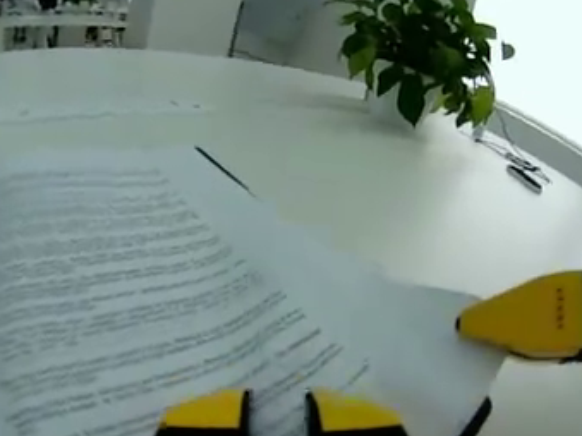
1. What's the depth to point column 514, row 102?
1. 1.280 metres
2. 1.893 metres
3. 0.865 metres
2. 1.893 metres
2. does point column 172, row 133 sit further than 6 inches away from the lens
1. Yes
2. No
1. Yes
